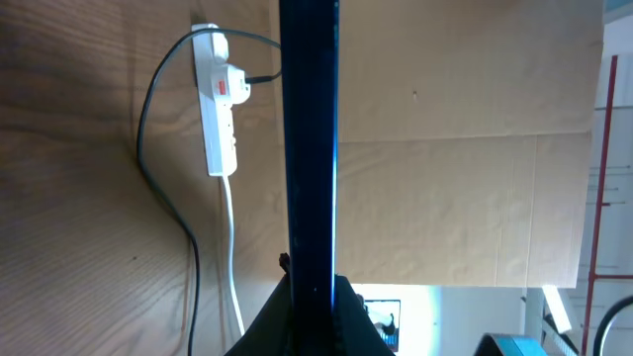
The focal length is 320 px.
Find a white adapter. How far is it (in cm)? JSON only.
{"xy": [223, 87], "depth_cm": 41.8}
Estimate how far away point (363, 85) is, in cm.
84.4
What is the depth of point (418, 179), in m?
0.869
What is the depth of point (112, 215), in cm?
27.7
